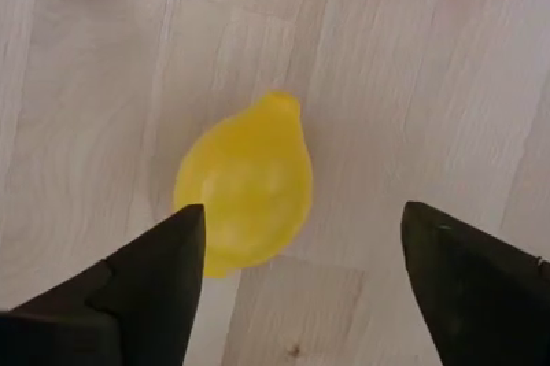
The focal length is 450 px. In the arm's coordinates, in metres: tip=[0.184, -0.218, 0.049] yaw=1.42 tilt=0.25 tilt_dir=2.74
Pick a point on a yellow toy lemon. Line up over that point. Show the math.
Yellow toy lemon: at (246, 167)
Spot straight below the gripper: (279, 197)
Gap right in the image ≈ -0.010 m
Gap up in the image ≈ 0.010 m
Image right, in the arm's axes = (cos(yaw), sin(yaw)) = (cos(1.42), sin(1.42)) = (0.150, 0.989)
Image up, in the arm's axes = (-sin(yaw), cos(yaw)) = (-0.989, 0.150)
Move = gap right × image right + gap up × image up = -0.010 × (0.150, 0.989) + 0.010 × (-0.989, 0.150) = (-0.011, -0.008) m
Target = tip + move = (0.184, -0.218) + (-0.011, -0.008) = (0.173, -0.226) m
Length of the move = √((-0.011)² + (-0.008)²) = 0.014 m
Lined up already (within 0.02 m)? 0.014 < 0.02, so yes
